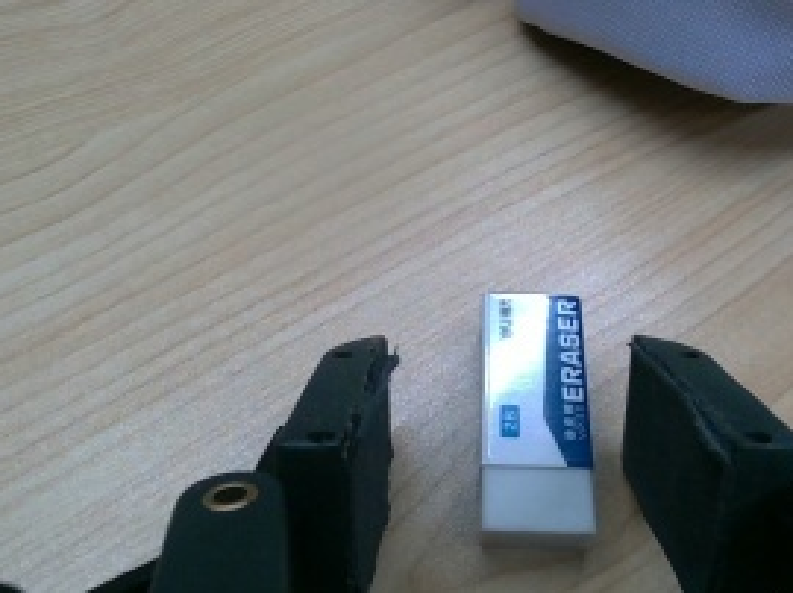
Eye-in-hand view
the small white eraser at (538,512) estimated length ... 43 mm
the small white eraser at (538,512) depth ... 97 mm
